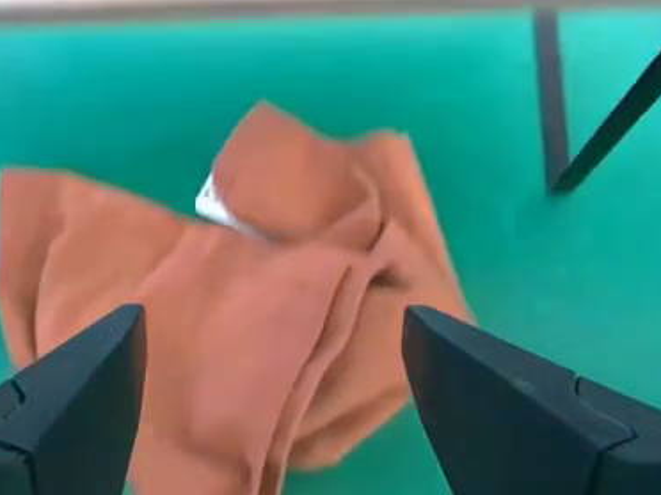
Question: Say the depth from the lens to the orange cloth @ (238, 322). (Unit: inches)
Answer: Around 10.3 inches.

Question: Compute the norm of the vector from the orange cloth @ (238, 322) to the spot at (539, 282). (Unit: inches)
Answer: Around 5.8 inches.

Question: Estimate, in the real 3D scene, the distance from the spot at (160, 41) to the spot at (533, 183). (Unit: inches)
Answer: Around 9.2 inches.

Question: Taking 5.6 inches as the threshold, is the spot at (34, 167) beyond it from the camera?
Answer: Yes.

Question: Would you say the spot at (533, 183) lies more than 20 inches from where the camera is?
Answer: No.

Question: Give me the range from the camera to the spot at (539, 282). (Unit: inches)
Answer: Around 11.7 inches.

